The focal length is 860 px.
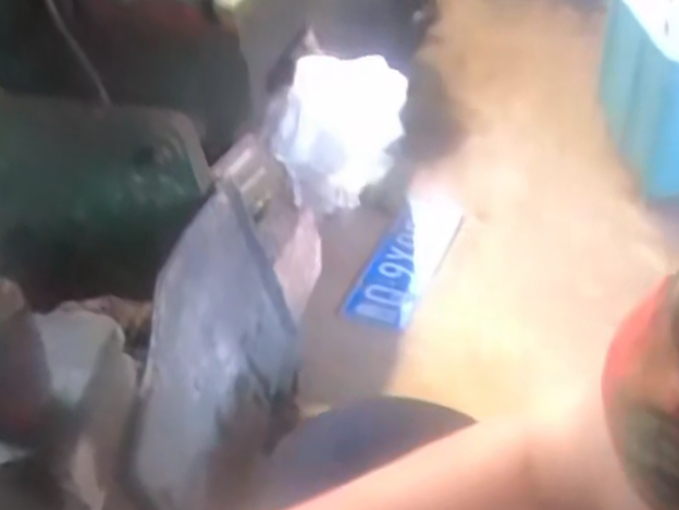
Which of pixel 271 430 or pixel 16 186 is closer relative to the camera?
pixel 271 430

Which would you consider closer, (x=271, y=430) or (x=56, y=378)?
(x=56, y=378)

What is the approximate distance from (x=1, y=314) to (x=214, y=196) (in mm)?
564

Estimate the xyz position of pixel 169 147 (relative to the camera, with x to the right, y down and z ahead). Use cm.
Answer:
(-25.5, -16.0, 129.2)

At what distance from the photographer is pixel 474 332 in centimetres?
159.7

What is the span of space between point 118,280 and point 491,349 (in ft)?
2.33

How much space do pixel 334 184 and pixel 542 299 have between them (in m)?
0.46

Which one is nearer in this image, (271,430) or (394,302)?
(271,430)

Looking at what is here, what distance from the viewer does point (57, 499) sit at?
0.89 m

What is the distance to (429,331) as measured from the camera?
62.69 inches

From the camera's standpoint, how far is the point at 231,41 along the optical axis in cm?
136.2

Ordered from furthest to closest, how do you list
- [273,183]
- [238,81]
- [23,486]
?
[273,183], [238,81], [23,486]

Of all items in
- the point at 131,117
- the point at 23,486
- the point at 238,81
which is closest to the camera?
the point at 23,486

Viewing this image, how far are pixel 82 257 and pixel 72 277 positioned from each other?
72 millimetres

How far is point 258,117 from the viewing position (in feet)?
5.09

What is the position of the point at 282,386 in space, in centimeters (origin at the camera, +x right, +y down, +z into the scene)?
(-9.7, 22.3, 146.6)

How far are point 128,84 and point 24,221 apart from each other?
38.5cm

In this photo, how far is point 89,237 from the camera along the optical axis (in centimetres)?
156.7

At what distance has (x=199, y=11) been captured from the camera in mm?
1291

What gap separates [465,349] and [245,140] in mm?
560

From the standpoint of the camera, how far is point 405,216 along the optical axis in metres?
1.72

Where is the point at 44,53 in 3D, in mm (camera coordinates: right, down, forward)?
(-505, -344, 1484)

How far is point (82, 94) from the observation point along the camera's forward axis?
1.48m
